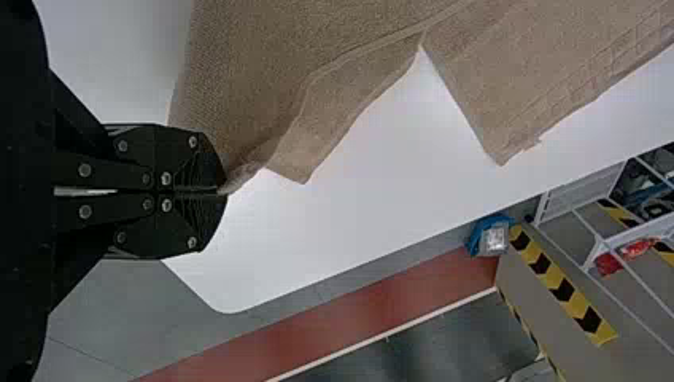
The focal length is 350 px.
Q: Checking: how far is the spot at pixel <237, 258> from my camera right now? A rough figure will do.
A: 47 cm
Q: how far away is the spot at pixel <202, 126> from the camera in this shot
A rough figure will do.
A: 31 cm
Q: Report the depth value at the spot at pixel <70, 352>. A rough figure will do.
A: 181 cm
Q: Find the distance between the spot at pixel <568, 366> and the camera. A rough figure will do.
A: 220 cm
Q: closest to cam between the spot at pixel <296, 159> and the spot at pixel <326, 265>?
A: The spot at pixel <296, 159>
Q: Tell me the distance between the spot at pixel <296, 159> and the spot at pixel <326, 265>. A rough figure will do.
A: 22 cm
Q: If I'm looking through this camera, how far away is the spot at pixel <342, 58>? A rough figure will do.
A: 32 cm
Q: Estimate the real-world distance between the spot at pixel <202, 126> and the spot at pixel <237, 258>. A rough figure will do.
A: 22 cm
